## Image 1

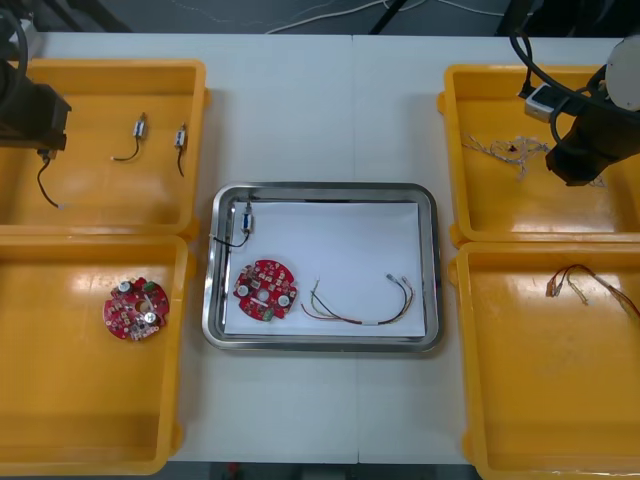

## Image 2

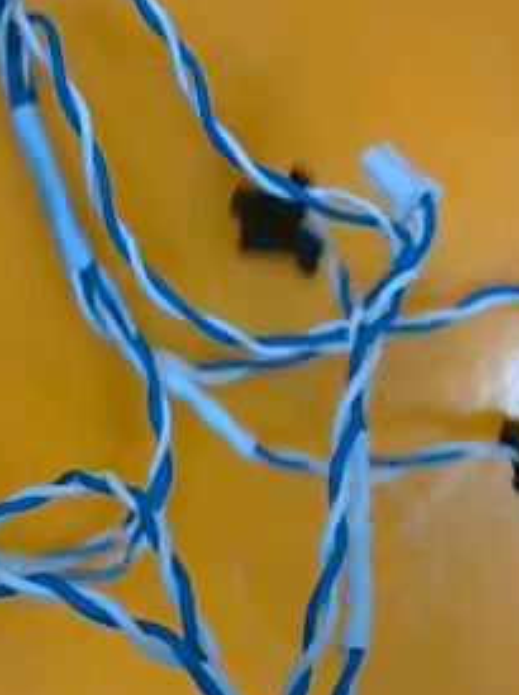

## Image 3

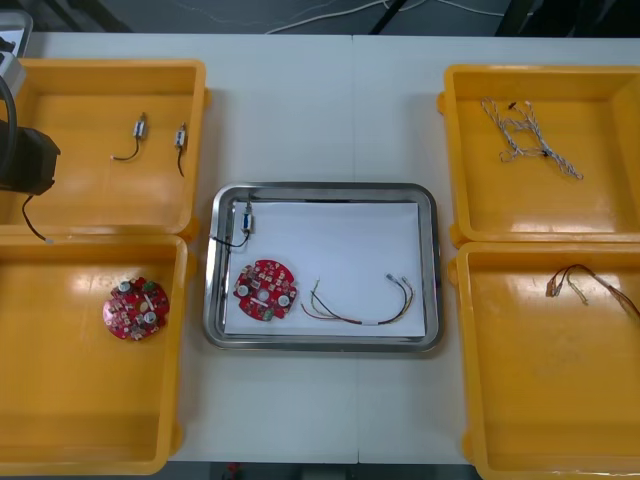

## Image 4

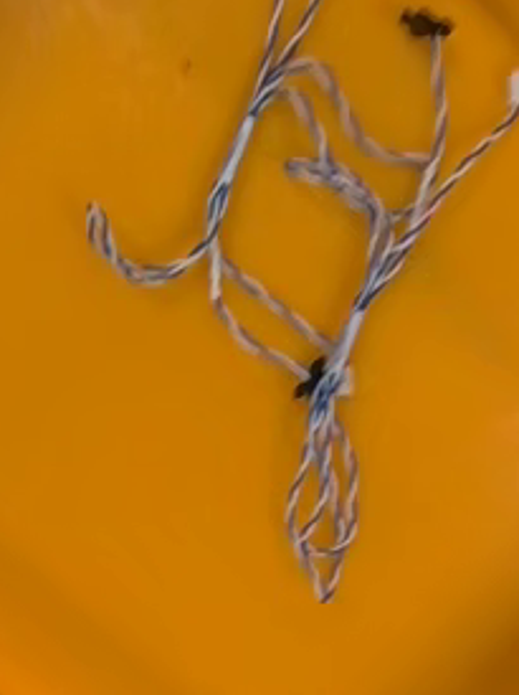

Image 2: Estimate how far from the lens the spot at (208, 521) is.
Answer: That's 5.6 inches.
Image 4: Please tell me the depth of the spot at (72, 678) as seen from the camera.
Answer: The depth is 13.0 inches.
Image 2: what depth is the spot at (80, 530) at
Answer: Estimated at 5.5 inches.
